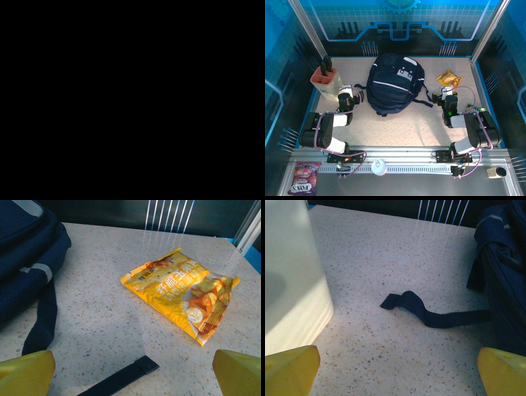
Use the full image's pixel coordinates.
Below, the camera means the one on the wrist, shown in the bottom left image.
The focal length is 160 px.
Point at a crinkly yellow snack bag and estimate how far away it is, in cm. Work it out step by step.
Pixel: (183, 298)
Edge pixels: (154, 261), (223, 314)
Size in pixels = √((223 − 154)² + (314 − 261)²) = 87 px
True size ≈ 12.9 cm
Distance from the camera = focal length × true size ÷ size in pixels = 160 × 12.9 ÷ 87 = 23.7 cm
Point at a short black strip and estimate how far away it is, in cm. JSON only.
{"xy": [118, 377], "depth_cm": 16.0}
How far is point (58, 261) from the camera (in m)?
0.233
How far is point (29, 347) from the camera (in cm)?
15.3
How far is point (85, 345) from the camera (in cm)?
18.1
